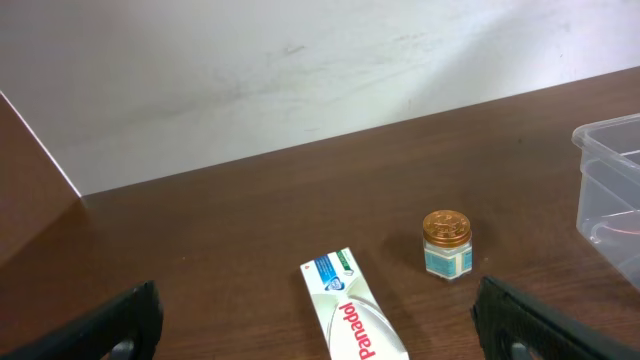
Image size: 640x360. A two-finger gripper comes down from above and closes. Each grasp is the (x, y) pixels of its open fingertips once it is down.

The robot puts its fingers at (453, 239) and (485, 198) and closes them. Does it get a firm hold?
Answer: No

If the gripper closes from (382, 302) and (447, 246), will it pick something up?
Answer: No

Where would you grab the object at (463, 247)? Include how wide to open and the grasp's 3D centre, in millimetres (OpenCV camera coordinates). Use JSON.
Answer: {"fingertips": [[412, 248], [484, 249]], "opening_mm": 61, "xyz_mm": [114, 61, 292]}

